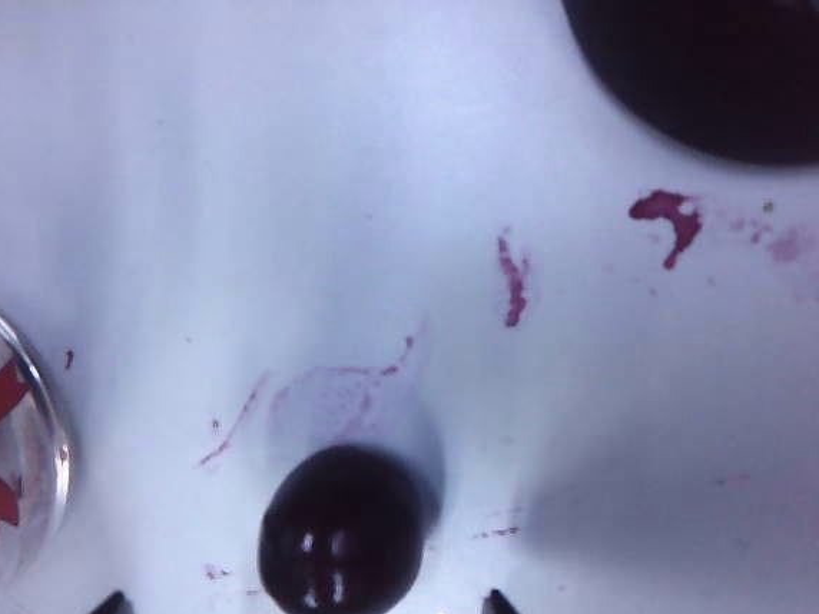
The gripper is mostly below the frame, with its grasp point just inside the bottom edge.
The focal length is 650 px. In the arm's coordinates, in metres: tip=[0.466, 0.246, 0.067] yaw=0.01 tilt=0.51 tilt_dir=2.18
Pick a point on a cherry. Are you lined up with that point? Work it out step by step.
Cherry: pixel (342, 537)
Spot straight below the gripper: (326, 572)
Offset right in the image ≈ 0.002 m
Offset up in the image ≈ 0.005 m
Image right, in the arm's axes = (cos(yaw), sin(yaw)) = (cos(0.01), sin(0.01)) = (1.000, 0.010)
Image up, in the arm's axes = (-sin(yaw), cos(yaw)) = (-0.010, 1.000)
Move = offset right * image right + offset up * image up = 0.002 * (1.000, 0.010) + 0.005 * (-0.010, 1.000) = (0.002, 0.005) m
New position = tip + move = (0.466, 0.246) + (0.002, 0.005) = (0.468, 0.251) m
Length of the move = sqrt(0.002^2 + 0.005^2) = 0.005 m
Lined up (within 0.02 m)? 0.005 < 0.02, so yes
